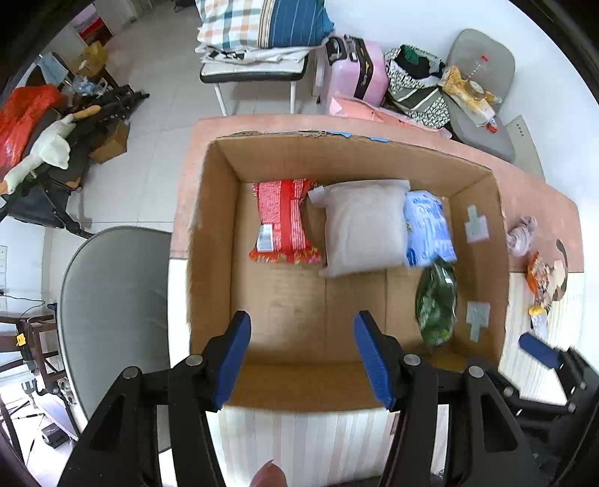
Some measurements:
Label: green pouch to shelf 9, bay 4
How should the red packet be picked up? Grip it gently with light pressure so the wrapper doesn't burst.
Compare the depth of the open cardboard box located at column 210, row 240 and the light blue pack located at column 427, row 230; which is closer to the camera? open cardboard box
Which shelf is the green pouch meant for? Shelf 9
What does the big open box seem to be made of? It seems to be made of brown cardboard.
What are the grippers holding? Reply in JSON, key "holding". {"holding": null}
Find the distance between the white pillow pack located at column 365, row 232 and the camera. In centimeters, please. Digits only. 24.0
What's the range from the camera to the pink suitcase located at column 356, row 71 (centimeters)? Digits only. 61.9
